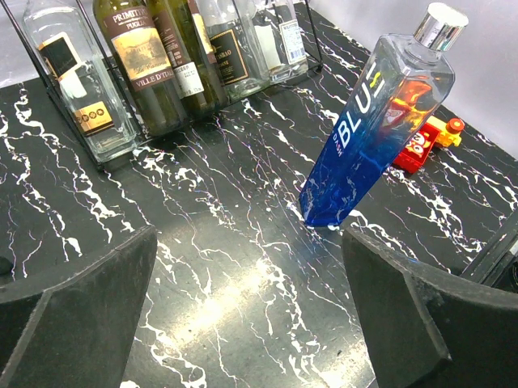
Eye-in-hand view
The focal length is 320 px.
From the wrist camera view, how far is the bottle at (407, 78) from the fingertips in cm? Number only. 20.8
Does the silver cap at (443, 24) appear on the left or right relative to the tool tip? right
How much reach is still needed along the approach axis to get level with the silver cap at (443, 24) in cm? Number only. 17.0
